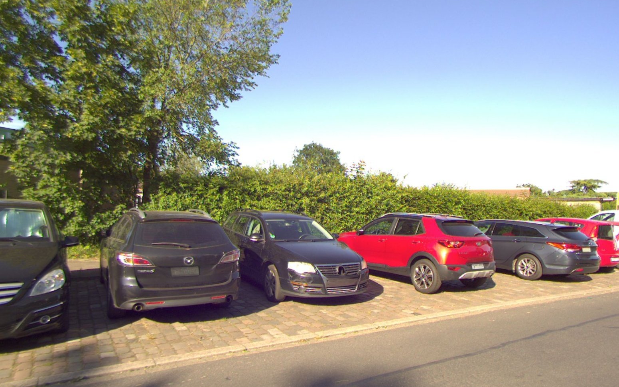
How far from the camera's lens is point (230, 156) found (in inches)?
575

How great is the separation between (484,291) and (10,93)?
1057 cm

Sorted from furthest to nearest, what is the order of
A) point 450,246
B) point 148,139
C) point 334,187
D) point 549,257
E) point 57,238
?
point 334,187 → point 148,139 → point 549,257 → point 450,246 → point 57,238

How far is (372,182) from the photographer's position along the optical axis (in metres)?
14.9

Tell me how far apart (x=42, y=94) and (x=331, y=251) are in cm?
768

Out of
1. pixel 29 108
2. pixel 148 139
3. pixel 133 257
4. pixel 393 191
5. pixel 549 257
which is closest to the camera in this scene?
pixel 133 257

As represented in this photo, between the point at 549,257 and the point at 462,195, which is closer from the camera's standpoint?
the point at 549,257

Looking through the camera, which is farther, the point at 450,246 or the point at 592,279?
the point at 592,279

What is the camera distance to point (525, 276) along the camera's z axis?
9847 mm

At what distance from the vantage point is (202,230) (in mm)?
5371

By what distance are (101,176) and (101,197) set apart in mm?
931

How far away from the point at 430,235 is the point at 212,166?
6.48 metres

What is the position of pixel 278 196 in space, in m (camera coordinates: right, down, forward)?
(-1.00, 0.09, 12.78)

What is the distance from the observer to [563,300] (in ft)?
23.4

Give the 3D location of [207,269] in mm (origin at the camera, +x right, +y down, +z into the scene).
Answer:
(-1331, 952, 5086)

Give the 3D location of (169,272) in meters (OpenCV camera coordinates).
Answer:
(-1.84, 1.00, 5.10)

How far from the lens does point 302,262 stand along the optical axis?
6349 millimetres

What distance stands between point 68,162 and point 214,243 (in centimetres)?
671

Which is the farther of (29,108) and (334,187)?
(334,187)

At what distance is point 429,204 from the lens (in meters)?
16.7

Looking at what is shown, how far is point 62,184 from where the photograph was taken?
1043cm

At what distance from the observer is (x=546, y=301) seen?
23.5 feet

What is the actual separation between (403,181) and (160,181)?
10121mm
